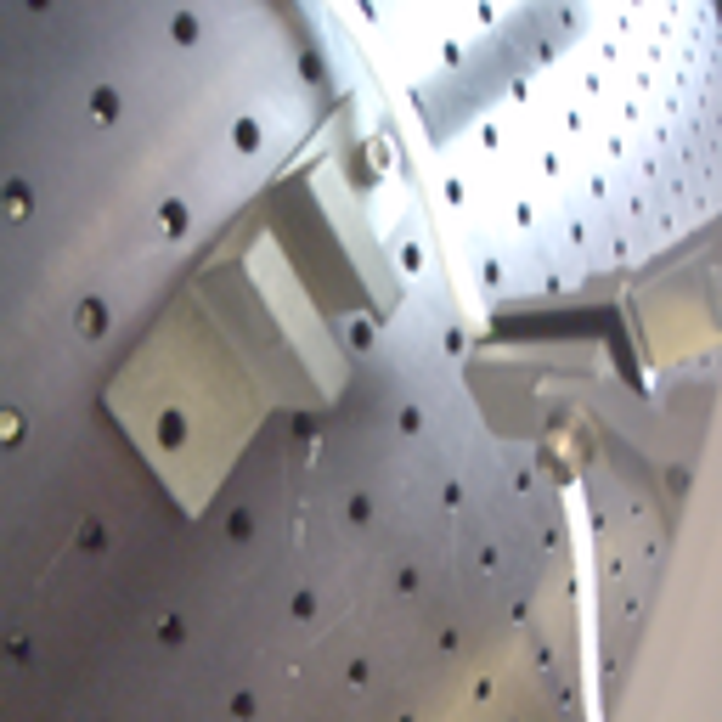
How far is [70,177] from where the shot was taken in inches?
4.34

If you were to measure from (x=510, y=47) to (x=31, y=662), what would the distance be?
201 millimetres

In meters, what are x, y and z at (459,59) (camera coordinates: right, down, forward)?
(0.030, -0.074, 0.180)

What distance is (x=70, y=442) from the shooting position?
4.36 inches

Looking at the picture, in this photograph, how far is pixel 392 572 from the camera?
0.529 ft

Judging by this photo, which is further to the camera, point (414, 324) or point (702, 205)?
point (702, 205)

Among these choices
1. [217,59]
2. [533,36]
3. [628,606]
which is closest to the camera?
[217,59]

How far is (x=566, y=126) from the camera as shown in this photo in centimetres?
21.7

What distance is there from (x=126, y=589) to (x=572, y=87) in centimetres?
20.9

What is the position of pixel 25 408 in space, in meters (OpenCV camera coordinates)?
(-0.068, 0.007, 0.105)

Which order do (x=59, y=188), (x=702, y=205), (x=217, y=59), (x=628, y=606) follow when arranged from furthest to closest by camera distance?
(x=702, y=205) → (x=628, y=606) → (x=217, y=59) → (x=59, y=188)

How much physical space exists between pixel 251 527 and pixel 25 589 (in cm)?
5.4

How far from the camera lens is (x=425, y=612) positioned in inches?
6.66

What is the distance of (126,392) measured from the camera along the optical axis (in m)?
0.114

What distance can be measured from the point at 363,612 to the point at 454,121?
11.3cm

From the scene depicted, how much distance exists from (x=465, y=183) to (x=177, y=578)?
12.1cm

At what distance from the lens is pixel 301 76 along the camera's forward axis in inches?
5.70

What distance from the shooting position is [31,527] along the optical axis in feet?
0.345

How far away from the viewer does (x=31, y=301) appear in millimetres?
106

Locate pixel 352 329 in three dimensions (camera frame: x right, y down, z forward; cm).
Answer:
(-0.4, -0.7, 16.5)

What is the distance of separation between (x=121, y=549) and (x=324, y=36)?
10.8 cm

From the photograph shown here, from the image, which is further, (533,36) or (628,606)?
(628,606)

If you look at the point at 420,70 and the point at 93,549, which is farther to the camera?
the point at 420,70
